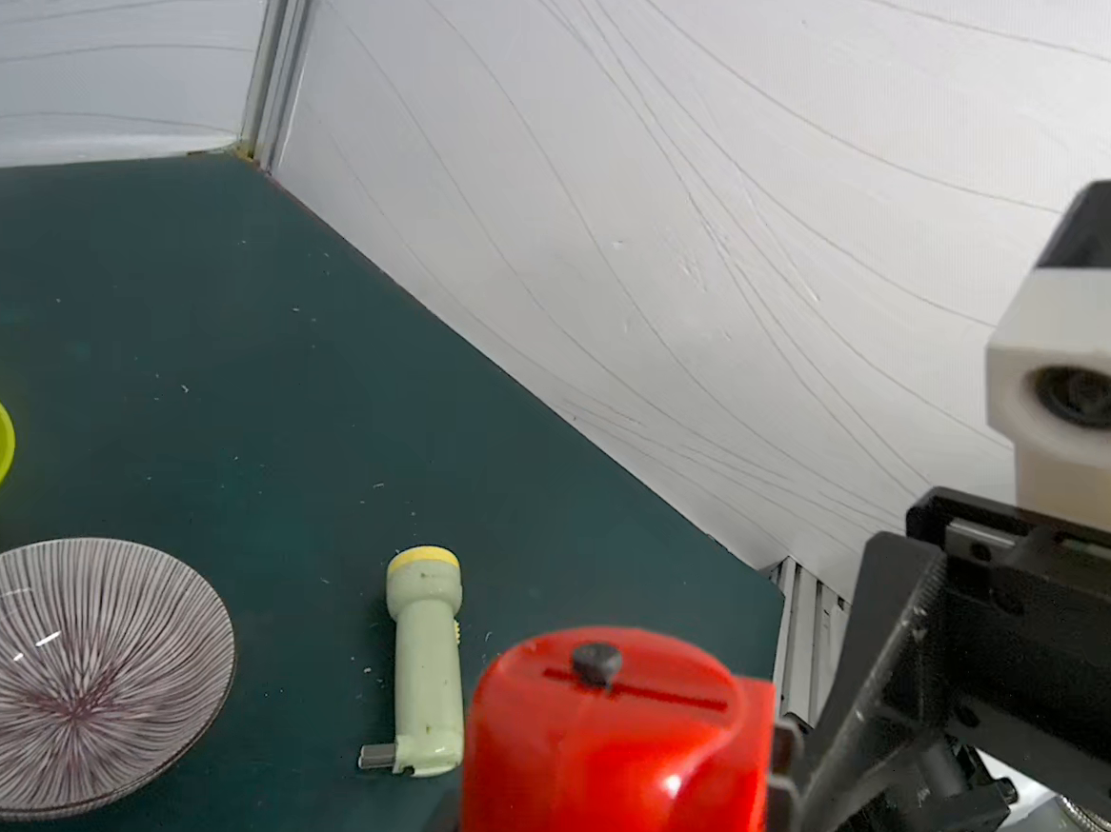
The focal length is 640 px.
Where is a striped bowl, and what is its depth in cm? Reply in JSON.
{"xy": [52, 682], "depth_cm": 28.2}
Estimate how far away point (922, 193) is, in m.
0.53
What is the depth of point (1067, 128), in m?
0.48
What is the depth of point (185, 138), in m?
0.63
